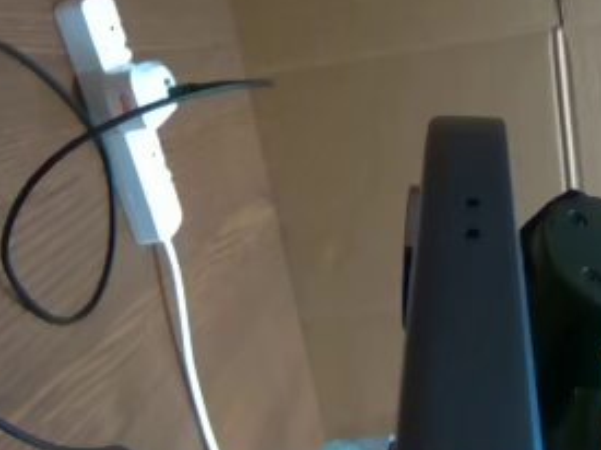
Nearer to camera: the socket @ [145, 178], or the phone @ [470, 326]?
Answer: phone
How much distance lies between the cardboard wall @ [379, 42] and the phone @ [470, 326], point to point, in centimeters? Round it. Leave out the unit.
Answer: 95
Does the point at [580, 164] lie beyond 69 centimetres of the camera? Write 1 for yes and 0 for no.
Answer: 1
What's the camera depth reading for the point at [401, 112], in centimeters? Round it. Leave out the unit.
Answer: 101
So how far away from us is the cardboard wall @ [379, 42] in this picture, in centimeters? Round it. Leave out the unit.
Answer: 99
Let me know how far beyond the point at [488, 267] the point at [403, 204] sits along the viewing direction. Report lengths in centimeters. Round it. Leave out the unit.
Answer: 96
